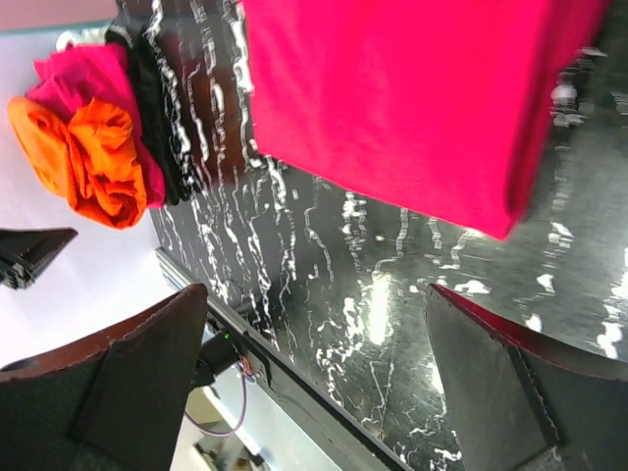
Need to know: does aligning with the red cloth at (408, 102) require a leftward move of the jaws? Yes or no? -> No
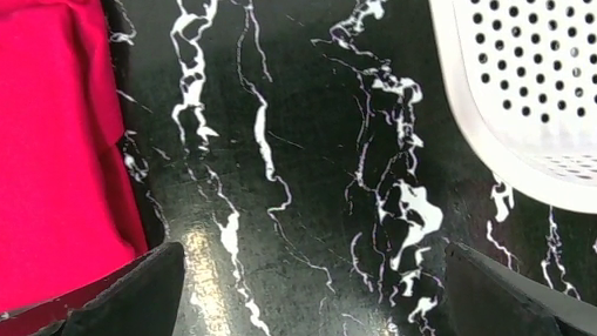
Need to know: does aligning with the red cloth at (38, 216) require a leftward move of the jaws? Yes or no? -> Yes
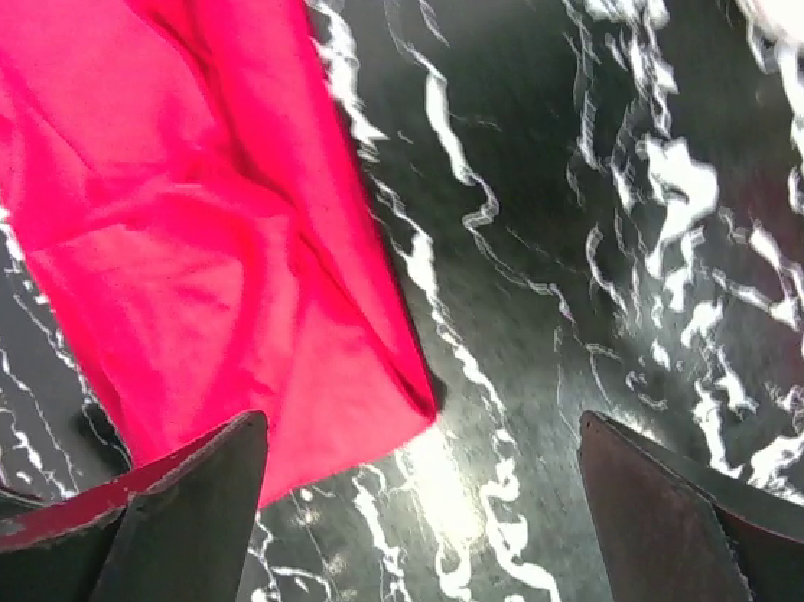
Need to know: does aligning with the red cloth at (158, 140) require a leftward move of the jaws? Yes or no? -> Yes
